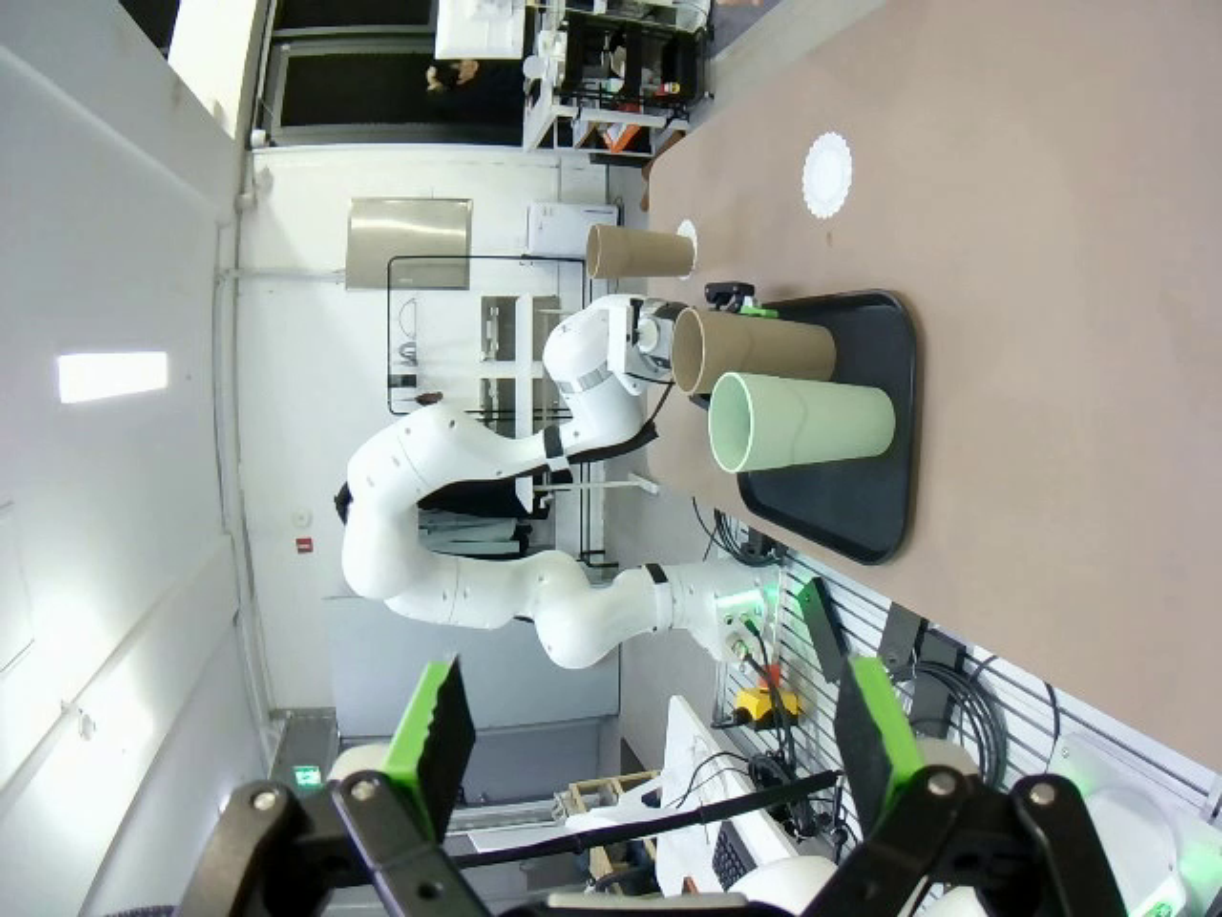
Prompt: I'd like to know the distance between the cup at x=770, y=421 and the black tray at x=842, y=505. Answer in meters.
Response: It comes to 0.197 m.

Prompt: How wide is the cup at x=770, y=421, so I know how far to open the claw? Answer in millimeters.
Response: Looks like 72 mm.

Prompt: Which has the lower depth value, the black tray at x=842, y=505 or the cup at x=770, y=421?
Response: Looks like the cup.

